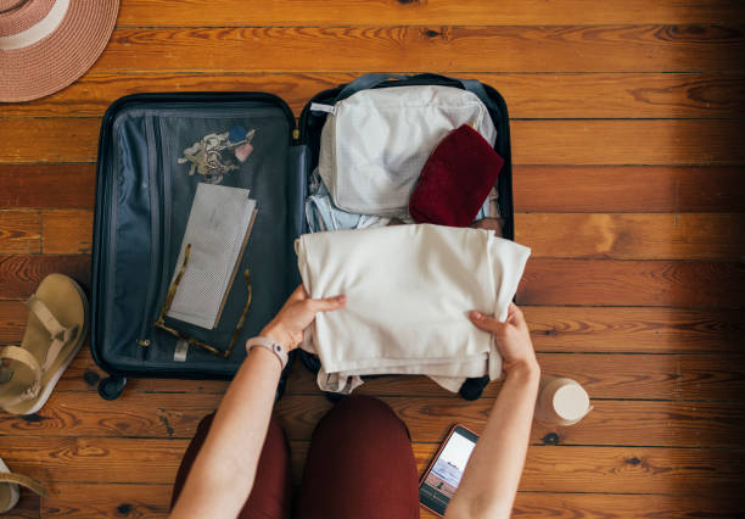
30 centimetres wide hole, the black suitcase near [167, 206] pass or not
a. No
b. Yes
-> a
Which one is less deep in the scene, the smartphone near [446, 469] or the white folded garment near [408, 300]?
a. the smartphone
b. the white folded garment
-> b
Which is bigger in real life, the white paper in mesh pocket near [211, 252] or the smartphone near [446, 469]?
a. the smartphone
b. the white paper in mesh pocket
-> b
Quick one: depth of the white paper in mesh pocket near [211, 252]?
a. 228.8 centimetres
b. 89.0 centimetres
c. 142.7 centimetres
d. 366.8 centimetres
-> b
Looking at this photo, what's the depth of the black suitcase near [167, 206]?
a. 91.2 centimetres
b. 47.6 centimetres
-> a
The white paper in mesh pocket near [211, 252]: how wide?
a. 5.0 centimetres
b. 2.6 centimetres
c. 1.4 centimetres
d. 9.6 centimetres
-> d
